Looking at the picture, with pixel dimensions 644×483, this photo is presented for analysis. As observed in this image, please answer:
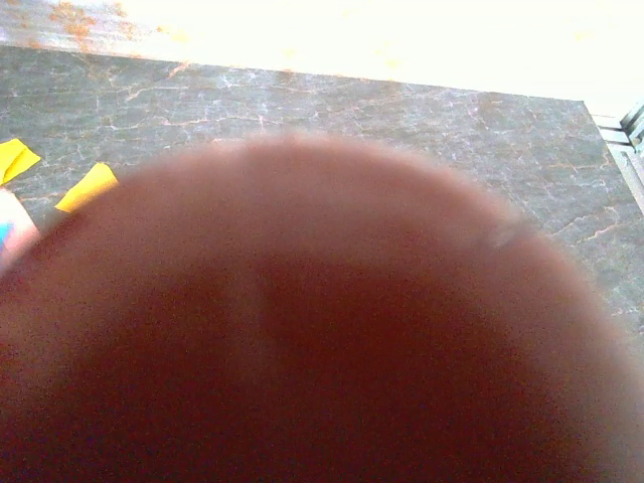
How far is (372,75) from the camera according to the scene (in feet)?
1.764

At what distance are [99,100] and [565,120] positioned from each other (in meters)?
0.590

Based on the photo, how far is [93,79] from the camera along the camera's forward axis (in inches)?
19.66

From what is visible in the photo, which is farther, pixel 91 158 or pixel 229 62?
pixel 229 62

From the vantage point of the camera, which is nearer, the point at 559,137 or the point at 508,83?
the point at 559,137

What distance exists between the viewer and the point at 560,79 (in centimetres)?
51.7

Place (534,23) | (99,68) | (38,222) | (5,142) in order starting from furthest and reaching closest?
(99,68) > (534,23) > (5,142) > (38,222)

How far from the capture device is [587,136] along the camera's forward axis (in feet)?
1.611

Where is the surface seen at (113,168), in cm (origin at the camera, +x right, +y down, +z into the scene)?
(-22.4, -7.3, 41.1)

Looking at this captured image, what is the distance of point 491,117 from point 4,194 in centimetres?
55.3

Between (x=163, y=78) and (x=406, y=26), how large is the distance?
0.316 metres

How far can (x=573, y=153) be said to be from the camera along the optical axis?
46.9 centimetres

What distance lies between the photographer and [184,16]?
497mm

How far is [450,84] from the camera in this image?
0.537 meters

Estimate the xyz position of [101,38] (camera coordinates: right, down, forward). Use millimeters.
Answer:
(-306, -271, 530)

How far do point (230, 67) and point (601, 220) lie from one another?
19.07 inches

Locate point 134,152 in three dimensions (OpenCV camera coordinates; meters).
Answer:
(-0.209, -0.094, 0.427)

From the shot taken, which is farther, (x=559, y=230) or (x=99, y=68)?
(x=99, y=68)

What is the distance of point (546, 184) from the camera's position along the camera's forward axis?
43.5 centimetres

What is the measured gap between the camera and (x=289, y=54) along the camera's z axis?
0.526m

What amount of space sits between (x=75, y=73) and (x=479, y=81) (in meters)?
0.533

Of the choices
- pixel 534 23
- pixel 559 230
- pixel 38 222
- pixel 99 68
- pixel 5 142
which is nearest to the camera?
pixel 38 222

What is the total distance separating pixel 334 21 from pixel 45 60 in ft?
1.264
